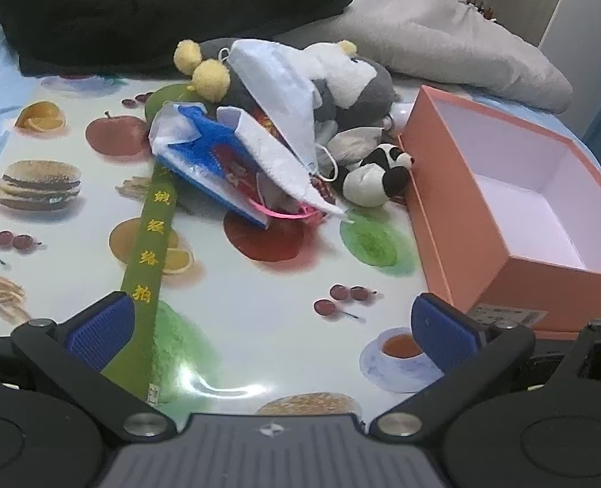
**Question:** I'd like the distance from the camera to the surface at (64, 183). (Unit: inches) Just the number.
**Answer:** 15.9

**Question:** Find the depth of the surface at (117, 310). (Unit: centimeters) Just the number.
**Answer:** 11.7

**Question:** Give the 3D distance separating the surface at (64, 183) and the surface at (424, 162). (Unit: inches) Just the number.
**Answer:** 16.6

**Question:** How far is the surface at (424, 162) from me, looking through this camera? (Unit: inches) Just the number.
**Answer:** 20.3

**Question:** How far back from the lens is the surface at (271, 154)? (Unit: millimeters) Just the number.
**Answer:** 409

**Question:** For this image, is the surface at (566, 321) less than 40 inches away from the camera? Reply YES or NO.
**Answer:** YES

